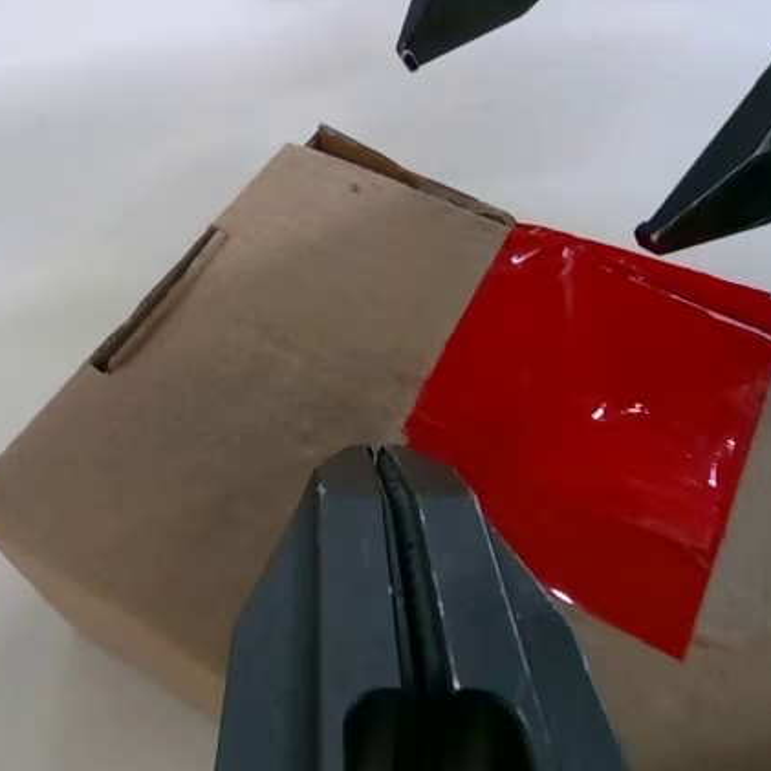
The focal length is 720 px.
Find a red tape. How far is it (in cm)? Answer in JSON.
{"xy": [594, 392], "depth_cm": 10.8}
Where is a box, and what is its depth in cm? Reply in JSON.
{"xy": [297, 330], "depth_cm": 11.3}
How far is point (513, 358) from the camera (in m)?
0.113
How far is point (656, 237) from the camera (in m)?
0.121
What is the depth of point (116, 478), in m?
0.101
